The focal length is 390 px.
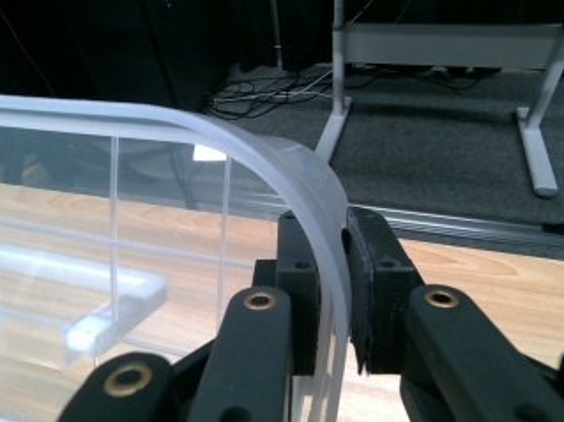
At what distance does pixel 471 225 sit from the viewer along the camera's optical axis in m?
1.17

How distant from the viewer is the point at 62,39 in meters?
1.32

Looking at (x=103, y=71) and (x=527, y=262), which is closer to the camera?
(x=527, y=262)

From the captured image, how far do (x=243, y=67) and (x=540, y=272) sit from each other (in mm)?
1944

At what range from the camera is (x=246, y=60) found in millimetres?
2011

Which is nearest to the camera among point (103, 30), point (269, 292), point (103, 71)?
point (269, 292)

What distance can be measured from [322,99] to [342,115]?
20.2 centimetres

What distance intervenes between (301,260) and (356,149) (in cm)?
146.2

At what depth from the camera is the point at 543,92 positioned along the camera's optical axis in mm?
1318

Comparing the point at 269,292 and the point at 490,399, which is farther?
the point at 269,292

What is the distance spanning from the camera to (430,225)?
118.9cm

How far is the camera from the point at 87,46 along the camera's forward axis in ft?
4.54

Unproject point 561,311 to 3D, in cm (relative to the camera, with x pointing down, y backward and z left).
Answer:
(8.0, -29.4, -22.2)

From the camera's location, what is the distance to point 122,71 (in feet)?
4.72

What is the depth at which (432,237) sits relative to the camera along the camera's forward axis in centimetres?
115.8

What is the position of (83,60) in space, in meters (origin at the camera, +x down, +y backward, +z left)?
(-0.549, -1.427, 0.721)

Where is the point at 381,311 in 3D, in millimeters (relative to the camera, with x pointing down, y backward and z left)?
(20, -76, -20)

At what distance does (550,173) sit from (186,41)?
1427mm

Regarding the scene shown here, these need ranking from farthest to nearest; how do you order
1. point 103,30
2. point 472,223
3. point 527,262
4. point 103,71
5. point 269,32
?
1. point 269,32
2. point 103,71
3. point 103,30
4. point 472,223
5. point 527,262

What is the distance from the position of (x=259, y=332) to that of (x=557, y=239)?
1.32m

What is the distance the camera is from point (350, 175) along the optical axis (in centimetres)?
138.9

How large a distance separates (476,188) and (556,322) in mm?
1107

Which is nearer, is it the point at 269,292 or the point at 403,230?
the point at 269,292
